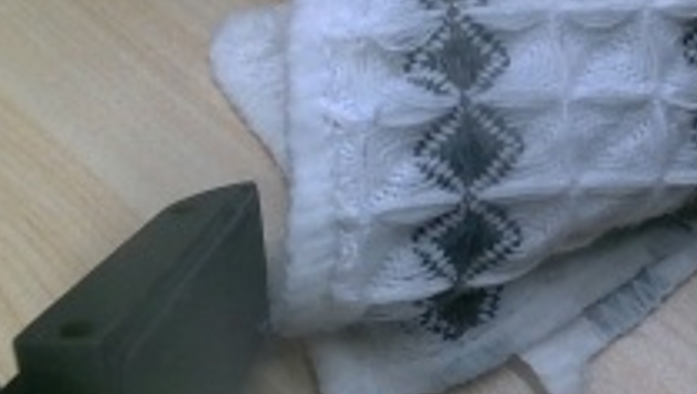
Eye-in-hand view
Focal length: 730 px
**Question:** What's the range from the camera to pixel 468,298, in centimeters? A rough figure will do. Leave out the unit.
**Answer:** 10

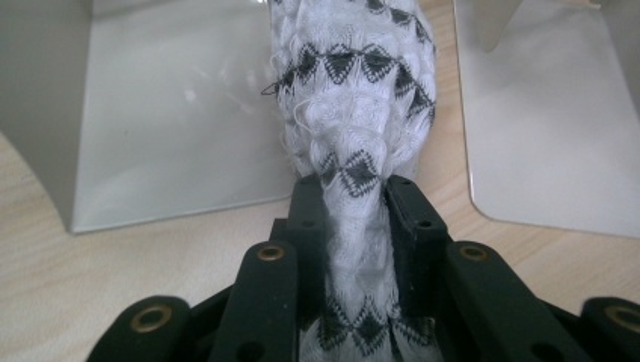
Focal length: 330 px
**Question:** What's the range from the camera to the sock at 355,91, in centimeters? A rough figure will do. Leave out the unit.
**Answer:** 9

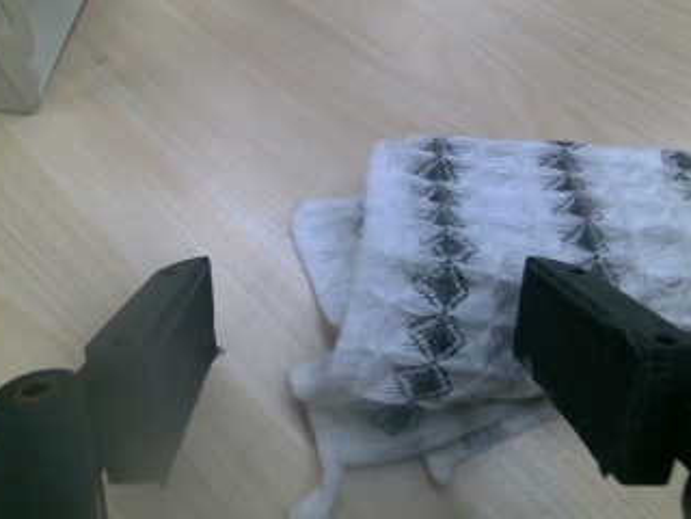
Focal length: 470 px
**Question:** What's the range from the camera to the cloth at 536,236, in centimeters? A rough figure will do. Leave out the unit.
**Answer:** 13

